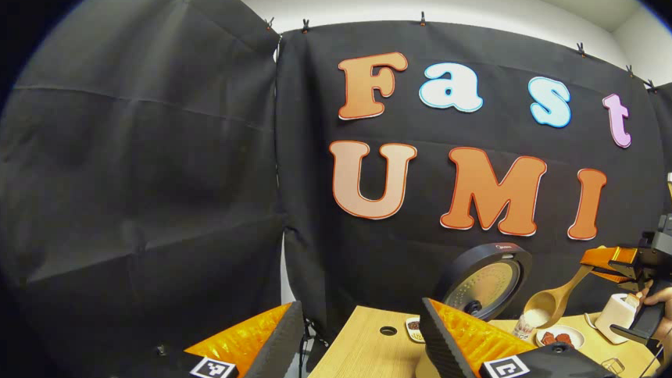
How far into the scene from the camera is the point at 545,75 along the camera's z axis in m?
0.619

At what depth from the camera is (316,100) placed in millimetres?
987

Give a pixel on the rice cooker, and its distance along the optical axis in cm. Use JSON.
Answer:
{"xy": [482, 282], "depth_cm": 40.3}

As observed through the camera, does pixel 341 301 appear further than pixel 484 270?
Yes

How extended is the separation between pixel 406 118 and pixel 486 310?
0.733 m

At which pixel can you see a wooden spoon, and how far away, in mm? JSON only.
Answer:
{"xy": [551, 299], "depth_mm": 264}

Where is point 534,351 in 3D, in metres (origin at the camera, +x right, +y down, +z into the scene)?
(0.075, 0.071, 0.052)

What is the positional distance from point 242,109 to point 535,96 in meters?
1.087

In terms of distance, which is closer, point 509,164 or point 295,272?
point 509,164

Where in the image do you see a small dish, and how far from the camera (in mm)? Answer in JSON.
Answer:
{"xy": [412, 328], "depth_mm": 680}

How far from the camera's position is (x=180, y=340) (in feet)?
1.614

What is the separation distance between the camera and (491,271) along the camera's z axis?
39.3cm

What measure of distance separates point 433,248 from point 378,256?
21.5 centimetres

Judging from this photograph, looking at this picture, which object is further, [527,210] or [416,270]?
[416,270]

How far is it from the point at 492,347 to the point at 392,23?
1.192 metres

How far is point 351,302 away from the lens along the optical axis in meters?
1.019

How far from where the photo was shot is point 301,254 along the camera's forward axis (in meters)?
1.053

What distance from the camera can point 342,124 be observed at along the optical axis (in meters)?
0.934

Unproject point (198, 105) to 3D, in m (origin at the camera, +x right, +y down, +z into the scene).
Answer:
(-0.412, -0.283, 0.620)

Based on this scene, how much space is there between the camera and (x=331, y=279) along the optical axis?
1.073 meters
